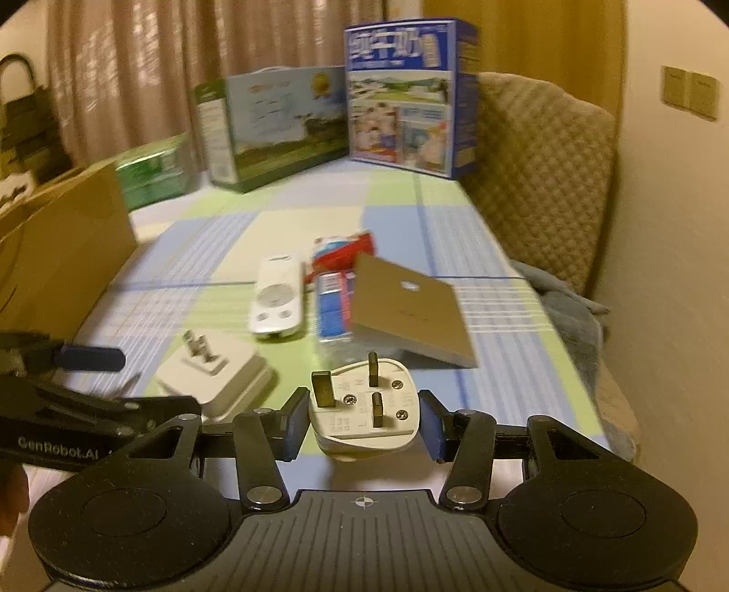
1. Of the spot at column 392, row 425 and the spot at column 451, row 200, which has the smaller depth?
The spot at column 392, row 425
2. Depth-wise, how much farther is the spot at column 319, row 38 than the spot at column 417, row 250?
689 mm
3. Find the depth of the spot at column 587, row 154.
554 mm
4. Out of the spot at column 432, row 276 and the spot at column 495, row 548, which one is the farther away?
The spot at column 432, row 276
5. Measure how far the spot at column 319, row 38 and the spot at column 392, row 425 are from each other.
1497 mm
